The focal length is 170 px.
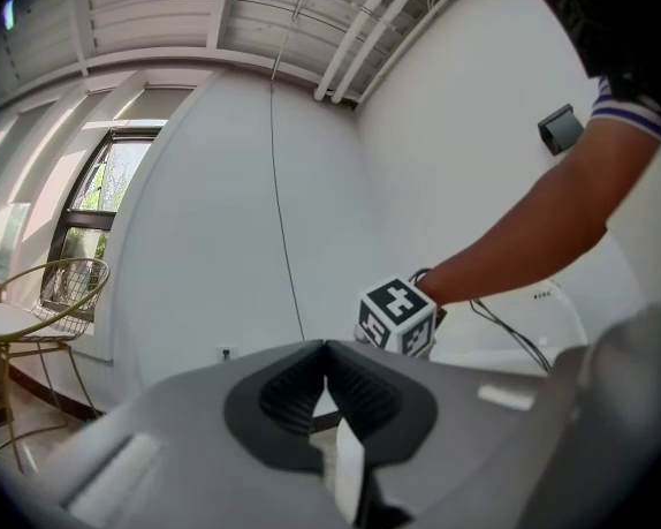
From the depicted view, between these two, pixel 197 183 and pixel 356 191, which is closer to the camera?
pixel 197 183

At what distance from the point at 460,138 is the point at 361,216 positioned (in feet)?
2.482

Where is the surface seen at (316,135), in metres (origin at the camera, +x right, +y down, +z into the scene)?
(-0.100, -1.011, 1.157)

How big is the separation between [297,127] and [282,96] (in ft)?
1.615

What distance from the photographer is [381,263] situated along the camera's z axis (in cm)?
109.9

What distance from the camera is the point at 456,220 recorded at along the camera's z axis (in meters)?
0.755

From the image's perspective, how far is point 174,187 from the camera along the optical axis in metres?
0.616

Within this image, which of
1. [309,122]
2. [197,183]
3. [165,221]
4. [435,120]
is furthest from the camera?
[309,122]

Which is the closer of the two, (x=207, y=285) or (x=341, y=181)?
(x=207, y=285)

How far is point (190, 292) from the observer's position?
58.4cm

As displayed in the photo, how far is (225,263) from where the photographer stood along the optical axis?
2.214 feet

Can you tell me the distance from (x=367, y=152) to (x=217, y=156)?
3.902 feet

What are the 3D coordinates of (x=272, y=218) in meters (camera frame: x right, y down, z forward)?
(-0.291, -0.231, 0.823)

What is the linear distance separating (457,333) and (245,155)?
1473 mm

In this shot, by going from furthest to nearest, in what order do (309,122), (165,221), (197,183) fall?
(309,122) → (197,183) → (165,221)

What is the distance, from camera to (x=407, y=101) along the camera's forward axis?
3.211 feet

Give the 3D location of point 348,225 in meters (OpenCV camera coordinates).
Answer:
(0.111, -0.240, 1.046)

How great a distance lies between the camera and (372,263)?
1.059 m

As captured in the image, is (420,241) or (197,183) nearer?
(197,183)

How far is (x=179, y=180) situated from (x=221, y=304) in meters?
0.666

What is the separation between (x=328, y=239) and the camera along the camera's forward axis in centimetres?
95.0

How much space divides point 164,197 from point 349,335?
1.148m

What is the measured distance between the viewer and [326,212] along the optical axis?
3.256ft
